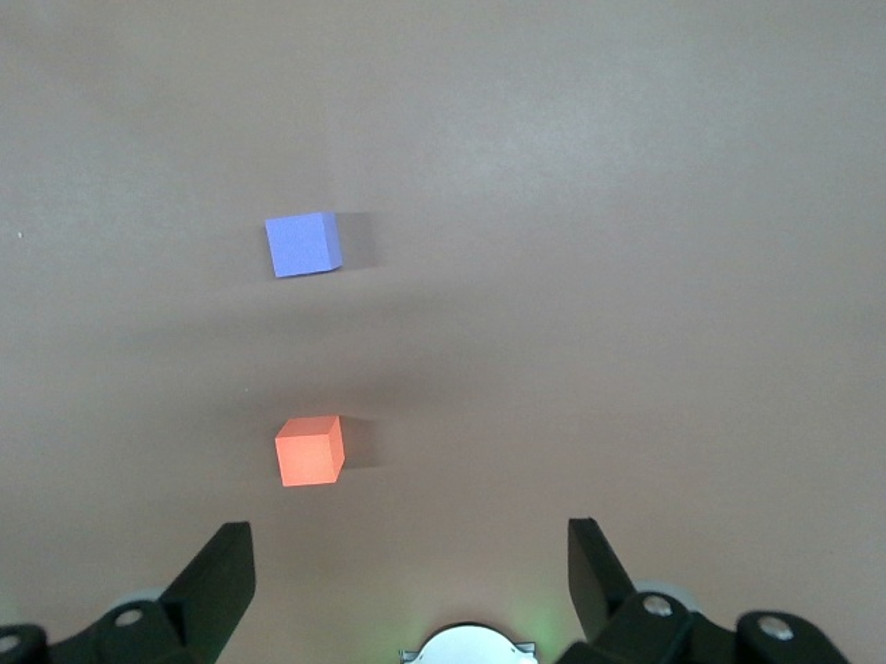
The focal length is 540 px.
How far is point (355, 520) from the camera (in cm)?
69.4
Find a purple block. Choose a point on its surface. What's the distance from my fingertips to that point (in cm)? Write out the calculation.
Where the fingertips would meet: at (411, 529), depth ≈ 16.4 cm
Purple block: at (303, 245), depth ≈ 55.5 cm
Ahead = object depth − fingertip depth = 55.5 − 16.4 = 39.1 cm
Right of the fingertips ≈ -13.7 cm
Down from the fingertips ≈ -15.2 cm
Straight-line distance = √(ahead² + right² + down²) = √(39.1² + (-13.7)² + (-15.2)²) = 44.1 cm
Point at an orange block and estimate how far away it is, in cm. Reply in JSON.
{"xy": [309, 450], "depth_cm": 61.0}
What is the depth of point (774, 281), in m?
0.612
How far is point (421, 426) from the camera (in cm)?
66.3
